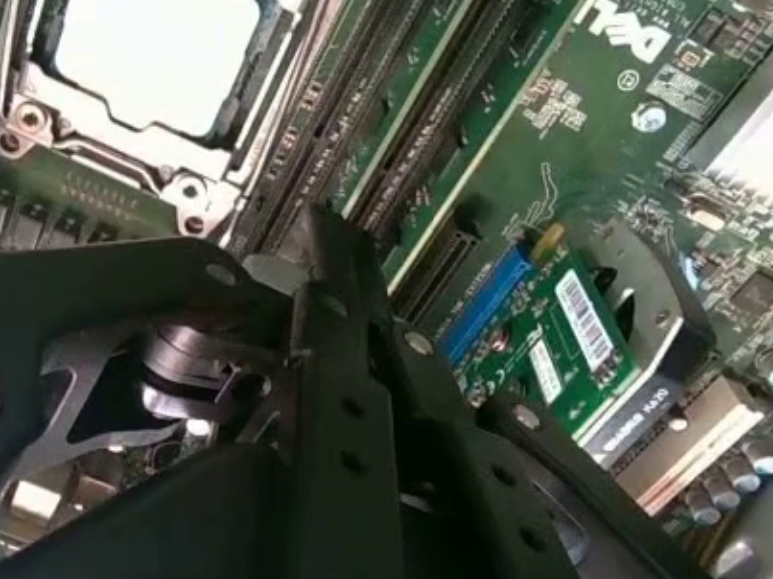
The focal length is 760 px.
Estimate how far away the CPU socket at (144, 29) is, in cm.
18.9
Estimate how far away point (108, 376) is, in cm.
11.1
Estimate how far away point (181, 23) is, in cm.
18.4
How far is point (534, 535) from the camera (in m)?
0.088
